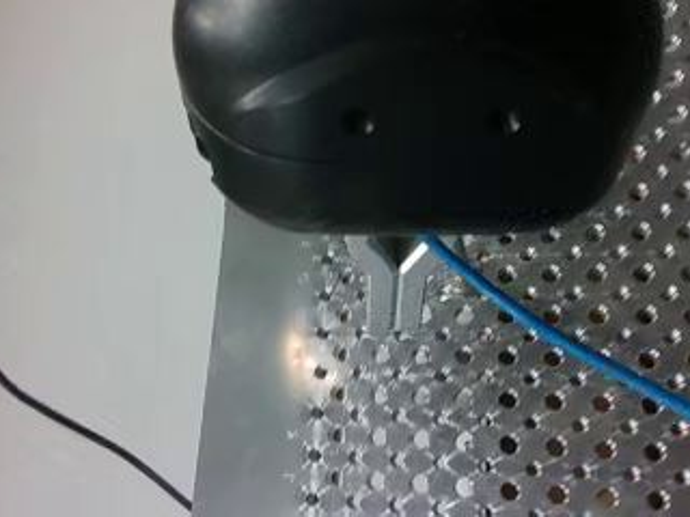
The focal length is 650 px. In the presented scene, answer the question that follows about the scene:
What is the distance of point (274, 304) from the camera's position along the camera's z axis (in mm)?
347

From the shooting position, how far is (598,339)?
30.0 centimetres

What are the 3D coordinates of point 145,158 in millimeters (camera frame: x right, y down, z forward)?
(-123, -62, 406)

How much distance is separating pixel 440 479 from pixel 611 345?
0.325ft

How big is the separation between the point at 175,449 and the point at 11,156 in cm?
23.1

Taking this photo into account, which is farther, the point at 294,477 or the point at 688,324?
the point at 294,477

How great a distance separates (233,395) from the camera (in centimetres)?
33.8

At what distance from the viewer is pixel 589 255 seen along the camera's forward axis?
312 millimetres

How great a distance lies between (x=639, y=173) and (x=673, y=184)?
0.016 meters

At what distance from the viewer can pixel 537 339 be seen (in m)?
0.307

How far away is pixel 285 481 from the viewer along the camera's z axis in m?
0.319

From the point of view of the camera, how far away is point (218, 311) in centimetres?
35.4

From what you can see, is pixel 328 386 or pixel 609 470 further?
pixel 328 386

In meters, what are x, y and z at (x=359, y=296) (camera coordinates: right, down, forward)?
(0.007, 0.020, 0.338)

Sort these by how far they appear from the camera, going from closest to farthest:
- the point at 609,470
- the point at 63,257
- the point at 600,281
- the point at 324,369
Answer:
the point at 609,470, the point at 600,281, the point at 324,369, the point at 63,257

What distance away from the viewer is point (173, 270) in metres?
0.377
